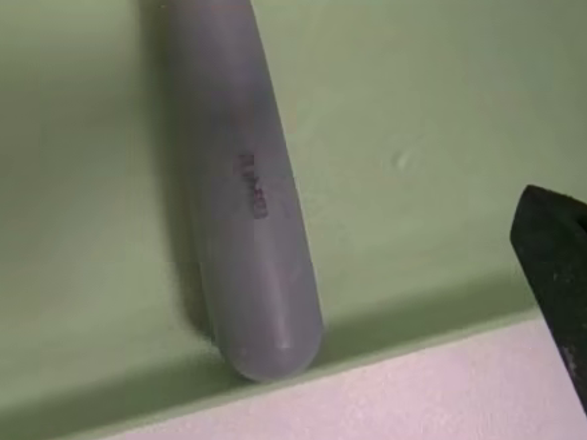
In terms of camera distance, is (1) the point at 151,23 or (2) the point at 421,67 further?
(2) the point at 421,67

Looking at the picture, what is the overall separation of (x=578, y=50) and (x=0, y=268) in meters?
0.141

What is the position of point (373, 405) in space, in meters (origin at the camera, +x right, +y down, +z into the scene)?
(0.019, 0.046, 0.221)

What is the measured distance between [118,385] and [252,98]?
0.074 meters

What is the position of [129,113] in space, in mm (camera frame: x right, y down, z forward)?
(-36, -23, 185)

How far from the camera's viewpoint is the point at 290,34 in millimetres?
192

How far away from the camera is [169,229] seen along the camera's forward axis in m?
0.194

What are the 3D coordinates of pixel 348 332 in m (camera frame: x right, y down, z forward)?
(0.012, 0.027, 0.210)

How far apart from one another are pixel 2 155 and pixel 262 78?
2.28 inches

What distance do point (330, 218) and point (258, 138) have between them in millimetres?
35

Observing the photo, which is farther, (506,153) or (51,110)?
(506,153)

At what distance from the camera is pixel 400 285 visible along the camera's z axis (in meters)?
0.214

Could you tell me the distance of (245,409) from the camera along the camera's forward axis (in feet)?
0.694

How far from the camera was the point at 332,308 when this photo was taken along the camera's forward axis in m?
0.210

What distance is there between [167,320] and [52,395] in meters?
0.032

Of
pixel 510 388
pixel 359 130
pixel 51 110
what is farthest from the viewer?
pixel 510 388

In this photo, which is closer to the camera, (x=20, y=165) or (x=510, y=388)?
(x=20, y=165)

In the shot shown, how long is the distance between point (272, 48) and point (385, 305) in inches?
2.63

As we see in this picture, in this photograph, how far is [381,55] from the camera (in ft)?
0.654

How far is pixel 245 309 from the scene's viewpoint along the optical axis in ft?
0.597

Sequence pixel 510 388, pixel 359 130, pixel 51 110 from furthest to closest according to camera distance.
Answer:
pixel 510 388 > pixel 359 130 > pixel 51 110

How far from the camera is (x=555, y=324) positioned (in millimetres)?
120

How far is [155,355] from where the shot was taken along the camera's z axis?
20.0 centimetres
